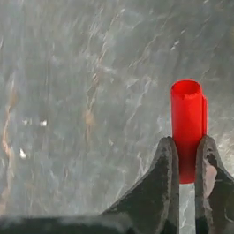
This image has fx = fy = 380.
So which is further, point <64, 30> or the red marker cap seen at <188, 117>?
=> My answer is point <64, 30>.
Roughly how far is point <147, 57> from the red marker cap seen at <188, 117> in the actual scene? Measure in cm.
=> roughly 30.3 centimetres
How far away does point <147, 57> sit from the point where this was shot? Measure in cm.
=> It's about 42.4 centimetres away.
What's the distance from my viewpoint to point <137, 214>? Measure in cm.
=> Point <137, 214> sits about 8.0 centimetres away.
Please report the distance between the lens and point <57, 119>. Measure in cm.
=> 47.0 centimetres.
